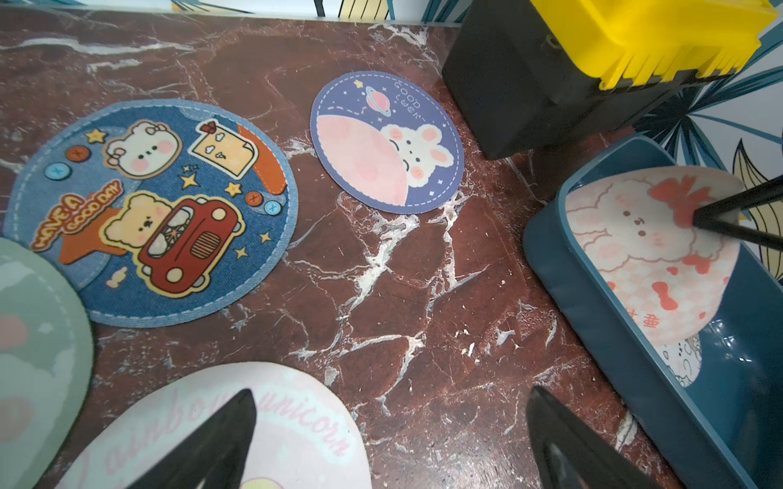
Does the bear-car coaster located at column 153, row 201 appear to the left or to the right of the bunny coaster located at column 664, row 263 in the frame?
Left.

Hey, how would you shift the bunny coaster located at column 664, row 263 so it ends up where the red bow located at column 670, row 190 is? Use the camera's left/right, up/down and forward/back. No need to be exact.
Right: 0.02 meters; up: 0.07 meters; forward: 0.01 meters.

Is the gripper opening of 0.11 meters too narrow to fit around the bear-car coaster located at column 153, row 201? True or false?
True.

